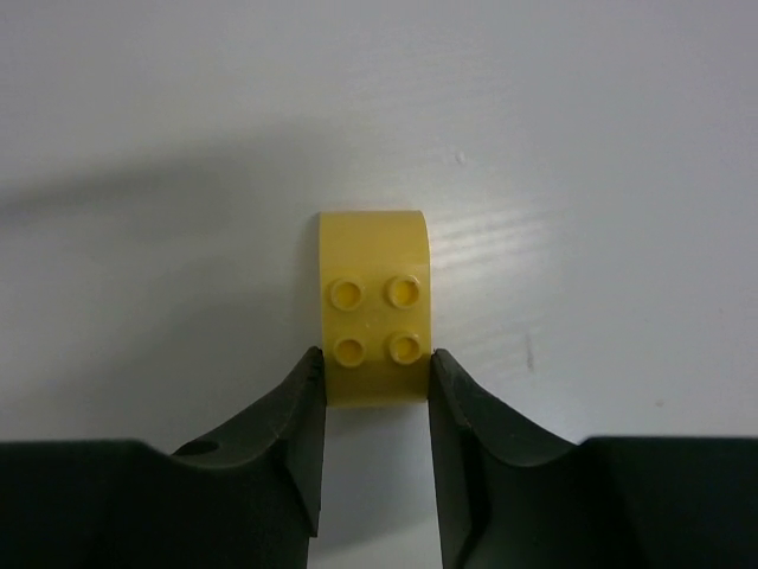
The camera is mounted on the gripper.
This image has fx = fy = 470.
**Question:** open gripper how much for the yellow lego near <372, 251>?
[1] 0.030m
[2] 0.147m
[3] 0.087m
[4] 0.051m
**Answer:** 1

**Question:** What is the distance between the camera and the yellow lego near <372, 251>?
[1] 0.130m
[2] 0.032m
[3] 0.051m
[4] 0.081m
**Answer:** 1

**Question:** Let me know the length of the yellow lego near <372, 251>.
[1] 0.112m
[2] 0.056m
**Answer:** 2

